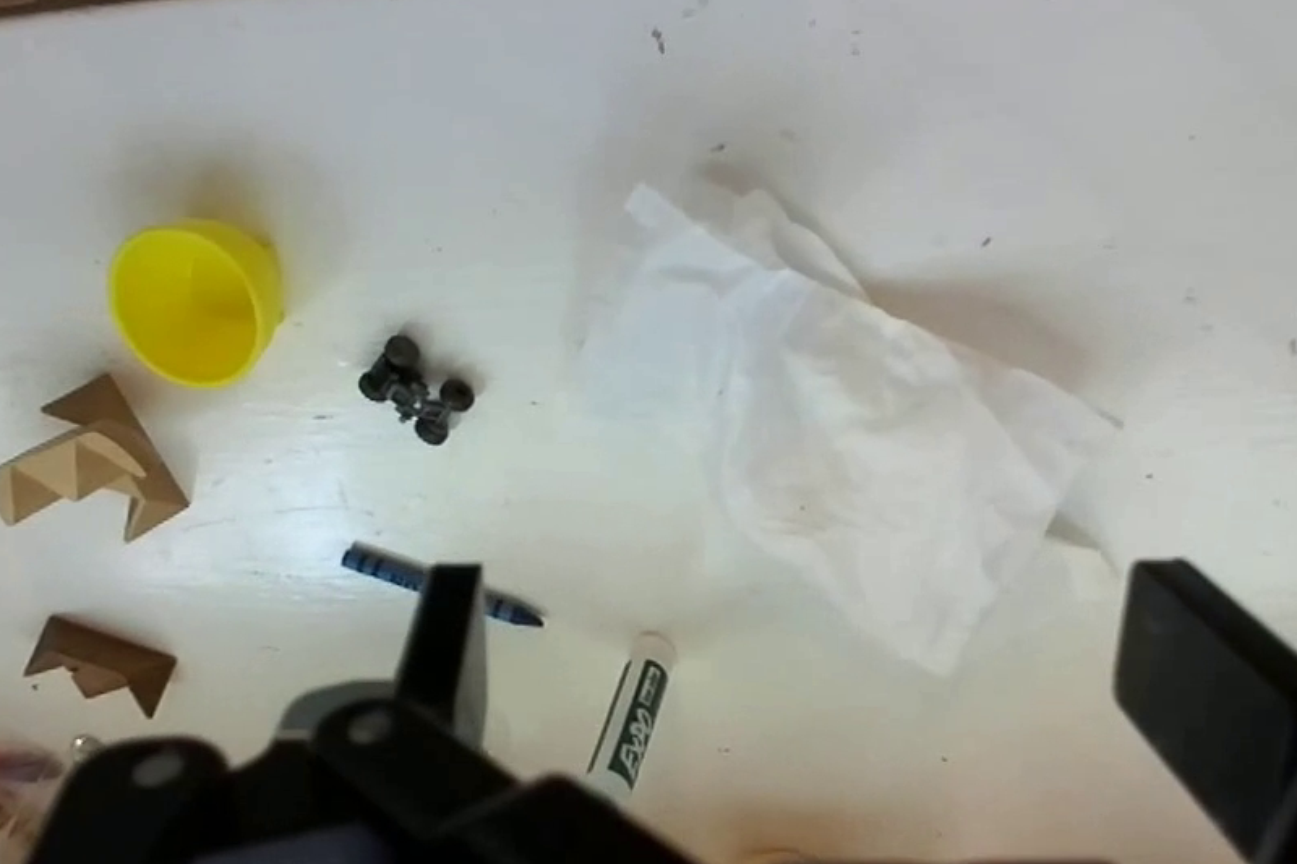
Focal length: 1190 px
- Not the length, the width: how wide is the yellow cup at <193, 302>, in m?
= 0.062
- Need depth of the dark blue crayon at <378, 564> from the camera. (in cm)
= 49.6
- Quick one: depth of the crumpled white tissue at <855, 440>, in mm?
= 421
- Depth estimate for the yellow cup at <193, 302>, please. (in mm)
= 429
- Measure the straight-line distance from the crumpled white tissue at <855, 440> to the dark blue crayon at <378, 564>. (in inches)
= 8.0
